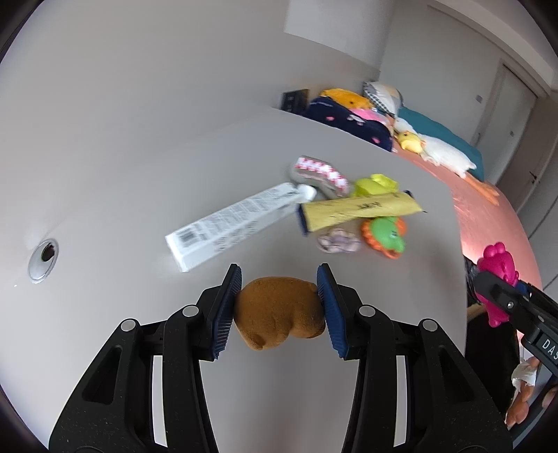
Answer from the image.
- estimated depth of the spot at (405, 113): 151 centimetres
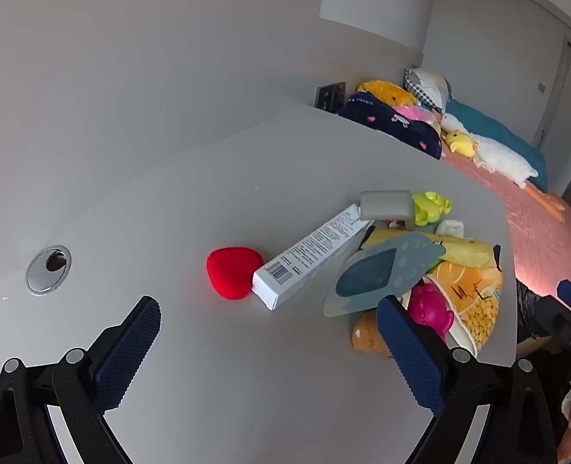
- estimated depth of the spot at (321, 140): 44 centimetres
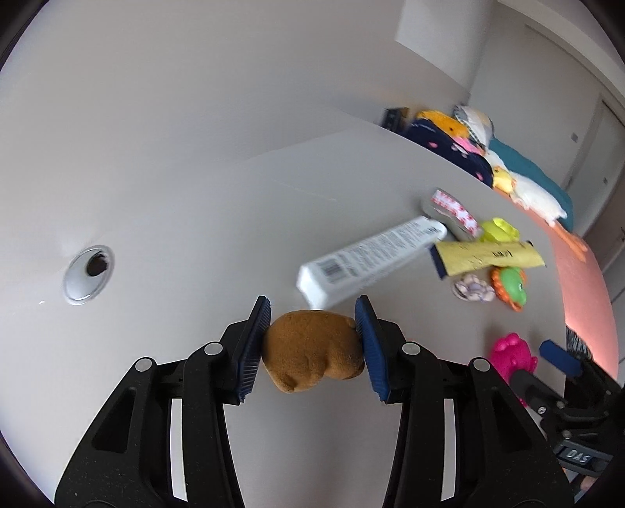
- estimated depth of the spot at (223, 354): 7 centimetres
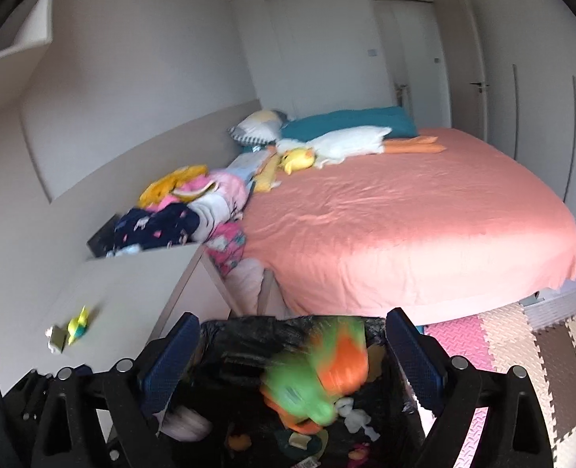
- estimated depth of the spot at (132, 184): 80 centimetres
